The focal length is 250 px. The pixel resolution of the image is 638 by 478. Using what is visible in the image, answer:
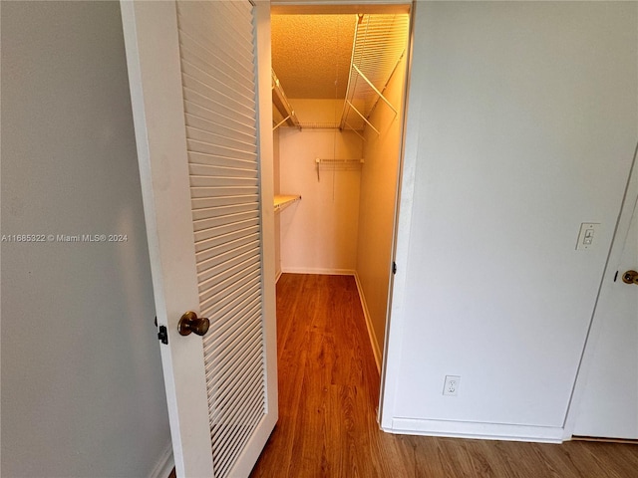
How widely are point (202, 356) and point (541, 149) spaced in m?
1.58

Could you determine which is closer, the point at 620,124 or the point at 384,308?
the point at 620,124

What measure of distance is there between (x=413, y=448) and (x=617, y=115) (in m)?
1.84

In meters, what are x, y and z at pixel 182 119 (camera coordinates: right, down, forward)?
(-0.36, -0.32, 0.67)

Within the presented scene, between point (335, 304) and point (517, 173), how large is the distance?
7.30ft

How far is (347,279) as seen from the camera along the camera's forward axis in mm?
3785

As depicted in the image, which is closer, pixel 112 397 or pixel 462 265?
pixel 112 397

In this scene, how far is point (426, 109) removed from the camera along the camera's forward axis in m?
1.11

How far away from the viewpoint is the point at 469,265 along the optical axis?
1246 mm

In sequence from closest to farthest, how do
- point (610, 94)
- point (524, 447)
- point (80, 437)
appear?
point (80, 437)
point (610, 94)
point (524, 447)

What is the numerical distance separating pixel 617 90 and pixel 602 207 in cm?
49

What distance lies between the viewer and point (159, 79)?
59cm

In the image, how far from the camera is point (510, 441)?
141 centimetres

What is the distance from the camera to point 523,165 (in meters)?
1.13

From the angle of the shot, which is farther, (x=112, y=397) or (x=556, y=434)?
(x=556, y=434)

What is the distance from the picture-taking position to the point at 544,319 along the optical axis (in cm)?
127

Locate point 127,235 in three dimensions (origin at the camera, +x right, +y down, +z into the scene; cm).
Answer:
(-69, -1, 92)

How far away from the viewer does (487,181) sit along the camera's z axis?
1161mm

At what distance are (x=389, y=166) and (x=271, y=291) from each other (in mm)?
1291

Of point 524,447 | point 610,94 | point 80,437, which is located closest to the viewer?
point 80,437

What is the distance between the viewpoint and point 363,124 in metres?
3.32

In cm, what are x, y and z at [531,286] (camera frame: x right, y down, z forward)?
(104, 23, 124)

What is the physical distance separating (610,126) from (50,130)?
1.99 metres
